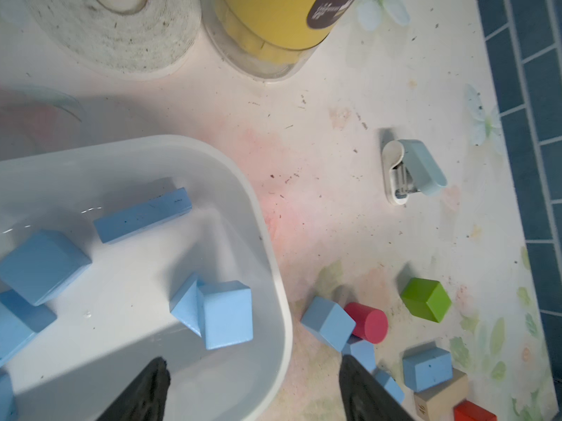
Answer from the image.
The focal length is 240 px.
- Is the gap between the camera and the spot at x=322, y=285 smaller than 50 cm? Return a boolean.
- True
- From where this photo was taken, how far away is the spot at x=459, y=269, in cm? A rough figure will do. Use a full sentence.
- Relative to the camera, the spot at x=459, y=269 sits at a depth of 34 cm.
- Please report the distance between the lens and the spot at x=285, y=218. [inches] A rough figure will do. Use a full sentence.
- From the viewpoint of this photo, the spot at x=285, y=218 is 9 in away.
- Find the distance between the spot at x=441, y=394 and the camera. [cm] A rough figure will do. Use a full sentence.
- The distance between the lens and the spot at x=441, y=394 is 28 cm.
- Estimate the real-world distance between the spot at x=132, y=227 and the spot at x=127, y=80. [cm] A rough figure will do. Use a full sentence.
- The distance of the spot at x=132, y=227 from the spot at x=127, y=80 is about 11 cm.
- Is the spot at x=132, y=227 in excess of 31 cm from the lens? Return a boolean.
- False
